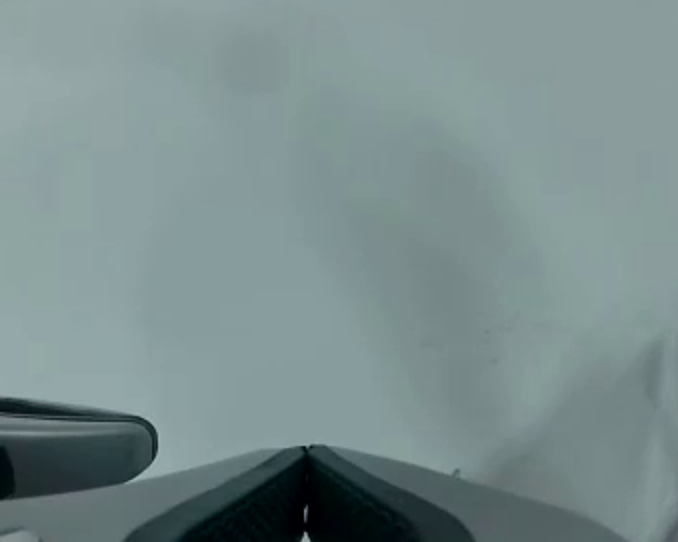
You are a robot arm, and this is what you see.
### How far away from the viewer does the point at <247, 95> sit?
Relative to the camera, the point at <247, 95> sits at a depth of 0.431 m.

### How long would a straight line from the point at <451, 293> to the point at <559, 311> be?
The distance separating the point at <451, 293> and the point at <559, 311> is roughly 0.200 m.

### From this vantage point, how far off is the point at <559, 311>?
The point at <559, 311> is at a depth of 0.446 m.

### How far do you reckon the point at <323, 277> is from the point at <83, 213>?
A straight line from the point at <323, 277> to the point at <83, 213> would be 0.465 m long.

